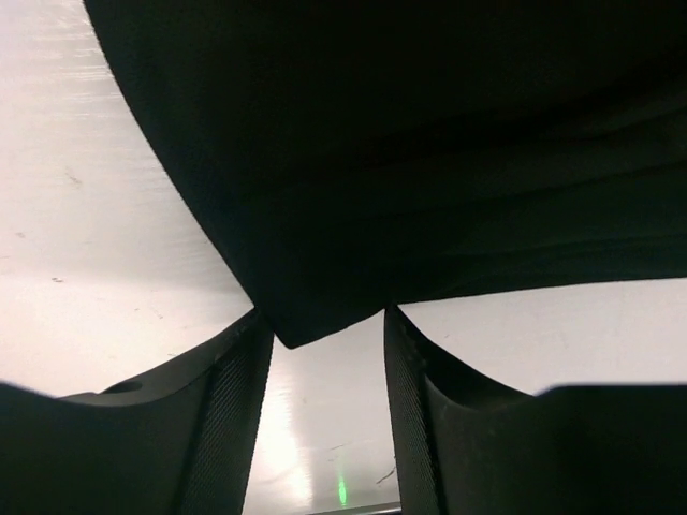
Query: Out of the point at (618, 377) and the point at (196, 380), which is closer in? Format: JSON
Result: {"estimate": "point at (196, 380)"}
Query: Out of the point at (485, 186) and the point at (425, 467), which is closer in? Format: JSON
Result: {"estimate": "point at (425, 467)"}
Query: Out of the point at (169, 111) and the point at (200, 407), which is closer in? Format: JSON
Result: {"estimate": "point at (200, 407)"}
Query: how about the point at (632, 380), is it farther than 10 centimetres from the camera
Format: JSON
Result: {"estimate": true}
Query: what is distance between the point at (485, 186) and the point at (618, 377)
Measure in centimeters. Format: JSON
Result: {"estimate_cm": 17.9}
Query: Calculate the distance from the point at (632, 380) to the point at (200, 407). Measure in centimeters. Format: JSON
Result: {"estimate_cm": 25.5}
